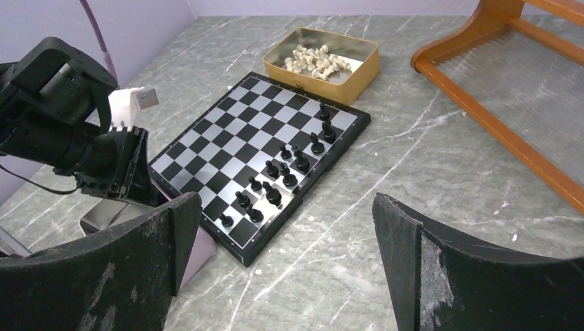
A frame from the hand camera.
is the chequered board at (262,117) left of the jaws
Yes
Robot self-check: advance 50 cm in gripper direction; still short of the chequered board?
No
